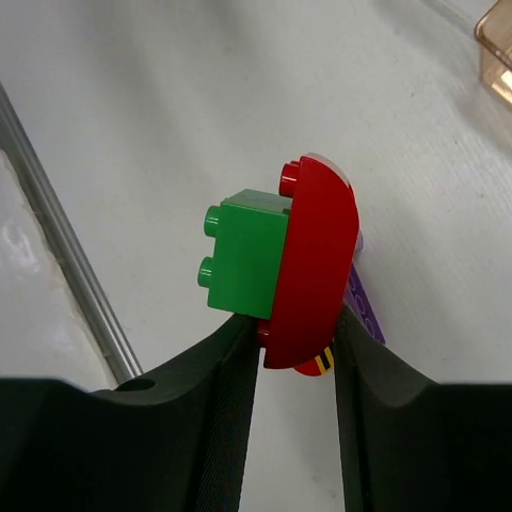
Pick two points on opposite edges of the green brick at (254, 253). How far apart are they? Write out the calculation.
Physical size ~ 1.9 cm
Opposite edges: (215, 247), (281, 258)
Size in the image = sqrt((281 - 215)**2 + (258 - 247)**2) = 67 px
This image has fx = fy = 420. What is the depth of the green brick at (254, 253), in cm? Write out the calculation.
Depth = focal length * physical size / size in the image = 420 * 1.9 / 67 = 11.9 cm
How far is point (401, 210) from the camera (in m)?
0.269
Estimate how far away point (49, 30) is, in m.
0.355
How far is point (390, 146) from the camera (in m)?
0.268
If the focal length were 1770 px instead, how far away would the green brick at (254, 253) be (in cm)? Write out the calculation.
Depth = focal length * physical size / size in the image = 1770 * 1.9 / 67 = 50.2 cm
